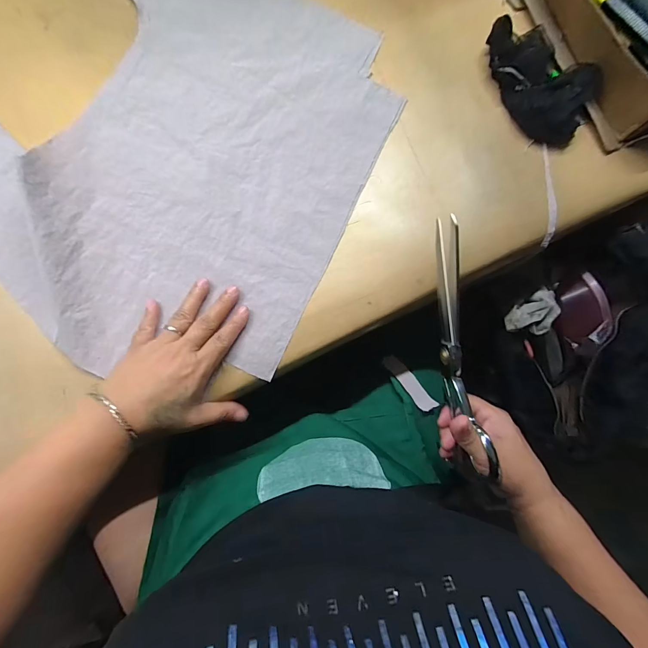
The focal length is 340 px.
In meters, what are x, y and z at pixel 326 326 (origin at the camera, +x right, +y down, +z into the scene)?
(0.002, 0.003, 0.333)

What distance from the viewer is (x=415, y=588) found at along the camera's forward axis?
0.174 meters

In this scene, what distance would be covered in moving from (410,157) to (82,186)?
1.090 feet

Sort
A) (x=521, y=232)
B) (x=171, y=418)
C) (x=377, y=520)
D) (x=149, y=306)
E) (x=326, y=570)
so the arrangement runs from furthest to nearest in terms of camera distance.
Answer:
1. (x=521, y=232)
2. (x=149, y=306)
3. (x=171, y=418)
4. (x=377, y=520)
5. (x=326, y=570)

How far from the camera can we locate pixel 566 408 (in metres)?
0.524

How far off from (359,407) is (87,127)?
0.417 metres

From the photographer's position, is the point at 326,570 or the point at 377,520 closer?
the point at 326,570

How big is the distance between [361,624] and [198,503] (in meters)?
0.207

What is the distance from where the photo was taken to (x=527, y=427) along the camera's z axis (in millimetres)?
487

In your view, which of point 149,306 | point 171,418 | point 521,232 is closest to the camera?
point 171,418

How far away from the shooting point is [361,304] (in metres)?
0.338

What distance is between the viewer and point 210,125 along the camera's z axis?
0.350 m

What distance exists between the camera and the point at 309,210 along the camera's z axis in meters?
0.347

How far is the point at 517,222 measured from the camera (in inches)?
14.55

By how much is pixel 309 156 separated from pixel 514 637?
0.394 metres

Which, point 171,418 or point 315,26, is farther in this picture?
point 315,26

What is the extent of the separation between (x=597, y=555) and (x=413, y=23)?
565 mm

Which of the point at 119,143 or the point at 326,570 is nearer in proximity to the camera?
the point at 326,570

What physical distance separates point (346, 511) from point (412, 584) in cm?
6.4

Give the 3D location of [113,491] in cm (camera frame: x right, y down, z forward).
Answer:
(-27.2, 21.7, 42.6)

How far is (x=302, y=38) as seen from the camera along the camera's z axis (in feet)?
1.245

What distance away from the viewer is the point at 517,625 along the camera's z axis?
15.7 centimetres

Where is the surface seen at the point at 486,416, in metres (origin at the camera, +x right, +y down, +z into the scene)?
(0.150, 0.086, 0.313)
